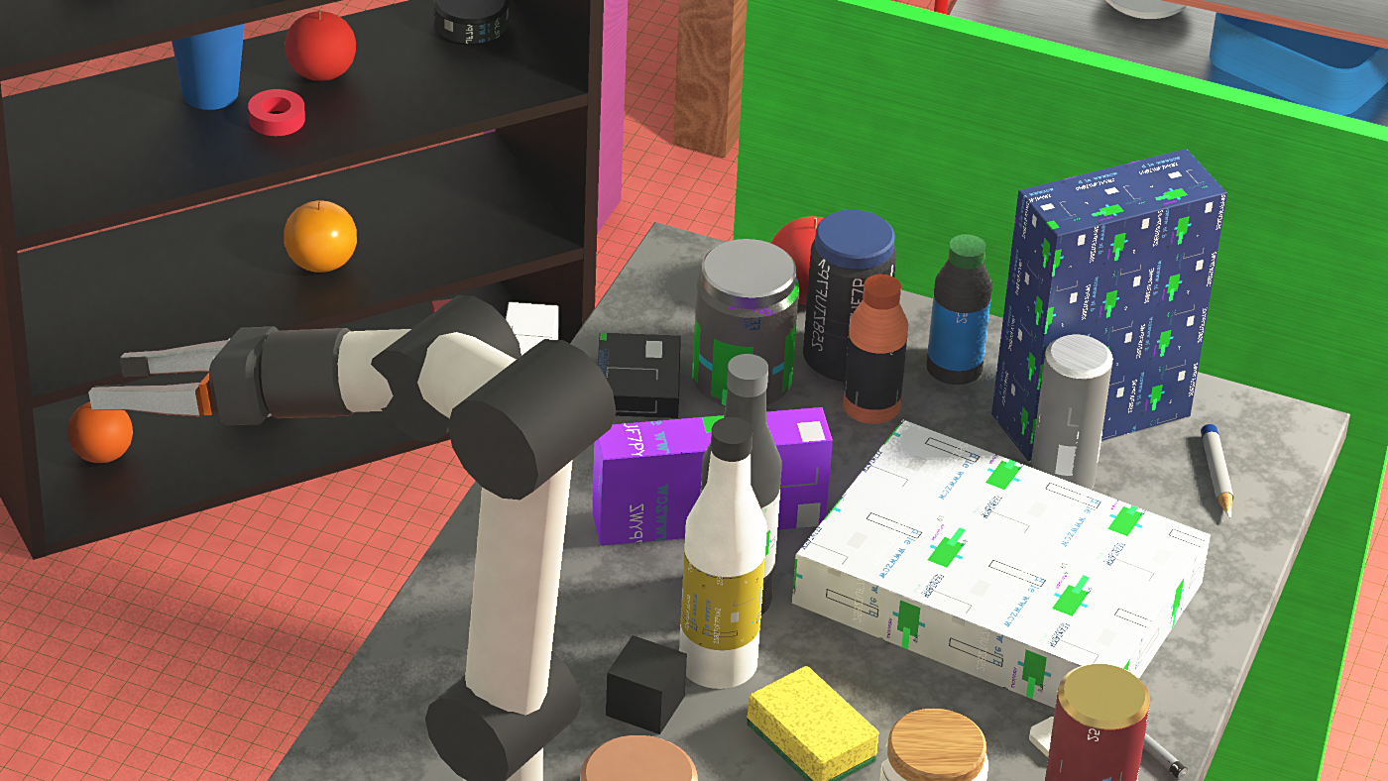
1. What is the distance between the camera and the bottle near (875,353) (cm)? Roughly is fine.
298
2. From the camera's point of view, is the box near (671,474) more than 400 cm away? Yes or no?
No
3. Pixel (652,360) or pixel (317,348): which one is farther away from the camera?
pixel (652,360)
4. Find out if the marker near (1217,467) is farther than 200 cm from the camera
Yes or no?
Yes
5. How far is pixel (818,478) from me, looking through this camera (cm)? Roughly is fine.
289
6. What distance separates the box near (671,474) from the marker near (1217,467) (cm)? Roughly is fine.
46
